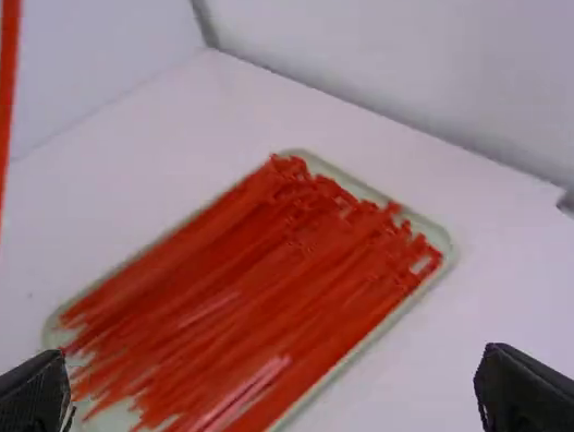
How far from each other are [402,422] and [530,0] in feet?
1.235

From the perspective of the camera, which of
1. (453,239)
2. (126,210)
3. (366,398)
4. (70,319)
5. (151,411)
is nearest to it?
(366,398)

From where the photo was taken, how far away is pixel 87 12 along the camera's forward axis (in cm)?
70.2

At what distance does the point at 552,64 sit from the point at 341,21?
0.276 meters

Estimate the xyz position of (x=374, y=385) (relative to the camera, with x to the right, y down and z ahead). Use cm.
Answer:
(7.1, 13.8, 35.0)

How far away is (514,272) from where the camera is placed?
39.4 centimetres

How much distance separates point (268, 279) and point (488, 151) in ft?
1.005

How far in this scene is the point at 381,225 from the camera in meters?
0.447

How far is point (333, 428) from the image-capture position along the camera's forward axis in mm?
333

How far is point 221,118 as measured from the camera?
0.674 metres

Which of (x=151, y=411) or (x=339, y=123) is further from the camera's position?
(x=339, y=123)

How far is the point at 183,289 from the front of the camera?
1.470ft

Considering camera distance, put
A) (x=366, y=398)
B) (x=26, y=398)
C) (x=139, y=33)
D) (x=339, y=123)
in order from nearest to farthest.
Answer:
1. (x=26, y=398)
2. (x=366, y=398)
3. (x=339, y=123)
4. (x=139, y=33)

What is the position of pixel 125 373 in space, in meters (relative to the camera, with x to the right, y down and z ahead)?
(-0.152, 0.149, 0.397)

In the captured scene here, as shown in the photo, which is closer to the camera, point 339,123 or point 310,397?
point 310,397

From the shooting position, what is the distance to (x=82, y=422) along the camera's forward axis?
0.374 meters

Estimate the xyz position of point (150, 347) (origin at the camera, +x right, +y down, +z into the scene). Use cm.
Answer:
(-13.2, 12.7, 40.9)

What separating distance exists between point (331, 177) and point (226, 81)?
0.342 m

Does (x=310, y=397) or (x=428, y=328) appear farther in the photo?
(x=428, y=328)

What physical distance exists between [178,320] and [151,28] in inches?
23.48

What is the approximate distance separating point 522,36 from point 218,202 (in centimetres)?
36.5

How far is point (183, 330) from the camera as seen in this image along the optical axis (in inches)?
16.31

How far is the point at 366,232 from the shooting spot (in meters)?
0.443
